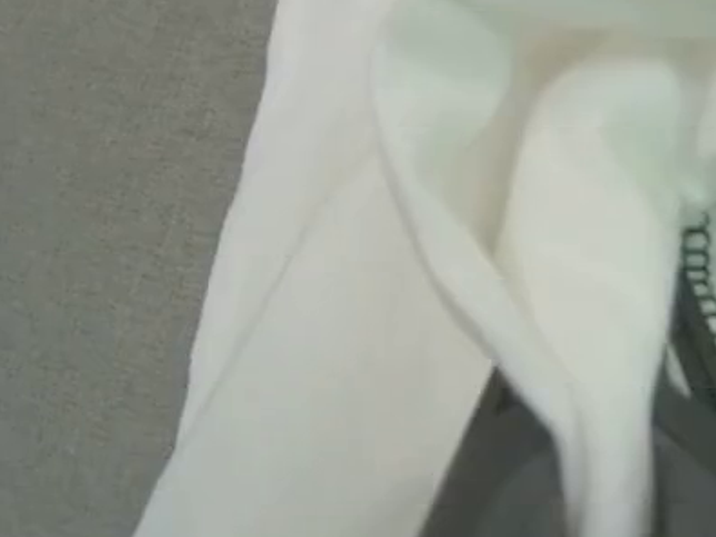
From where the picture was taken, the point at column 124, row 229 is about 26.3 cm away.
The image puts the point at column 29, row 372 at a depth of 27.1 cm.
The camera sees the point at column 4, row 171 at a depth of 30.2 cm.
